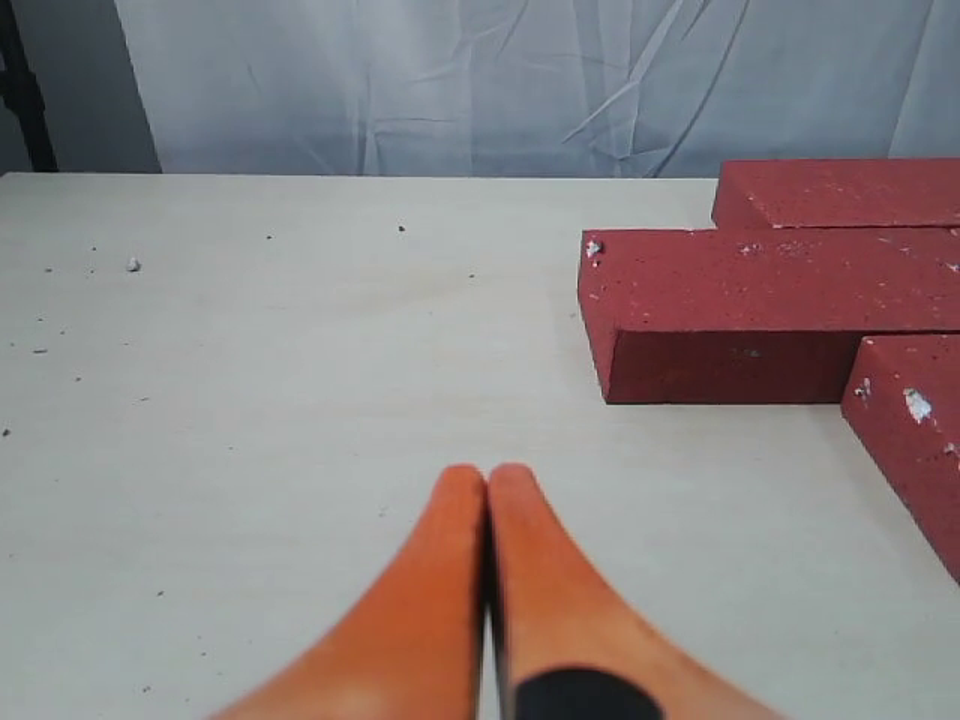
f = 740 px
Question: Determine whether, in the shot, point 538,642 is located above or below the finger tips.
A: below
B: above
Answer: A

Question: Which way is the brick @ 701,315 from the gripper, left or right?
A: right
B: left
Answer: A

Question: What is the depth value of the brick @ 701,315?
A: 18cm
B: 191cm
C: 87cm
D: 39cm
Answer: D

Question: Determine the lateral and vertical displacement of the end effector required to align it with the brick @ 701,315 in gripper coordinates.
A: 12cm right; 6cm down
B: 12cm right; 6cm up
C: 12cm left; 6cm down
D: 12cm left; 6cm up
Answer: A

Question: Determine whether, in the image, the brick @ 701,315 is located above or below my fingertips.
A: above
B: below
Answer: A

